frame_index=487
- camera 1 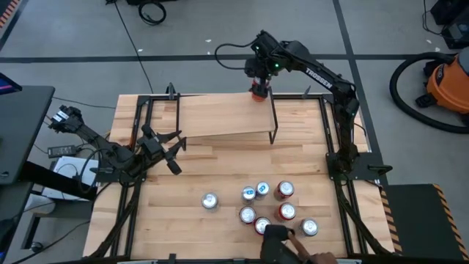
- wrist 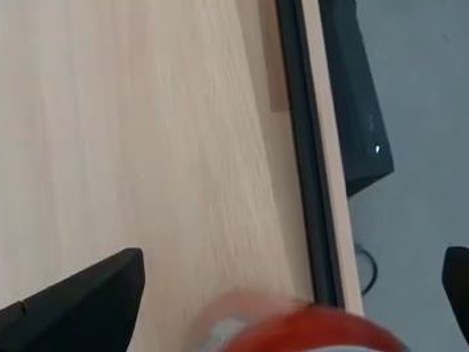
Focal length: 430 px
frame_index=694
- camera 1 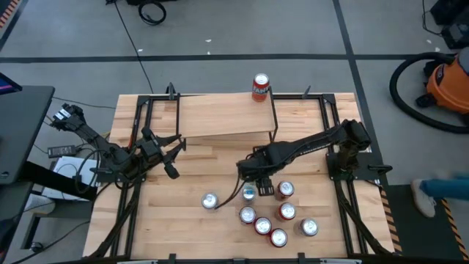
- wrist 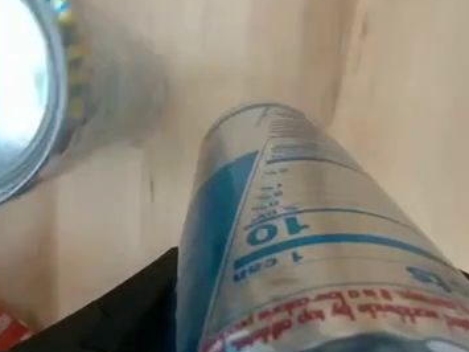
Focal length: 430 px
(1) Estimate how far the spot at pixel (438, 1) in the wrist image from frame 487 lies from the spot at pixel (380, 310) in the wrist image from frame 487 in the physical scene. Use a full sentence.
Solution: The direct distance between the spot at pixel (380, 310) in the wrist image from frame 487 and the spot at pixel (438, 1) in the wrist image from frame 487 works out to 99.4 cm.
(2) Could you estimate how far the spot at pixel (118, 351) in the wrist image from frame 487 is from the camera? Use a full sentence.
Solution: The spot at pixel (118, 351) in the wrist image from frame 487 has a depth from the camera of 9.2 cm.
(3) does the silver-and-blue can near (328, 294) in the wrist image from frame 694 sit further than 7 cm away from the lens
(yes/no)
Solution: No.
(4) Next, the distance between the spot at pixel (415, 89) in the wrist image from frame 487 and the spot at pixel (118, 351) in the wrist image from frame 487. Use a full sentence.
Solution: The spot at pixel (415, 89) in the wrist image from frame 487 and the spot at pixel (118, 351) in the wrist image from frame 487 sit about 137.4 cm from each other.
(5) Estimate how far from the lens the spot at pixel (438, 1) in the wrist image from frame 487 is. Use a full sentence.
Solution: The estimated depth of the spot at pixel (438, 1) in the wrist image from frame 487 from the camera is 137.1 cm.
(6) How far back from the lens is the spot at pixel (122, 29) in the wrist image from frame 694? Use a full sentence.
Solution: The spot at pixel (122, 29) in the wrist image from frame 694 sits 20.4 cm from the camera.
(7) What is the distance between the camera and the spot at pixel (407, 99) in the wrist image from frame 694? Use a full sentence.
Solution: The distance between the lens and the spot at pixel (407, 99) in the wrist image from frame 694 is 21.2 cm.
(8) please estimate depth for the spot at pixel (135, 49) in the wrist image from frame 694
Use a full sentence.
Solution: The spot at pixel (135, 49) in the wrist image from frame 694 appears at a camera distance of 20.6 cm.
